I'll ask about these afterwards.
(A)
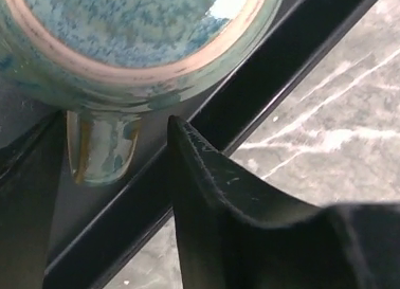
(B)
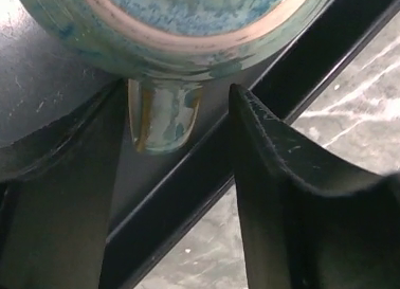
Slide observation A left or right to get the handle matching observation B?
right
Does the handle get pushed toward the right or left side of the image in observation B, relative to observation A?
right
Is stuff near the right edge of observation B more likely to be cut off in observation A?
no
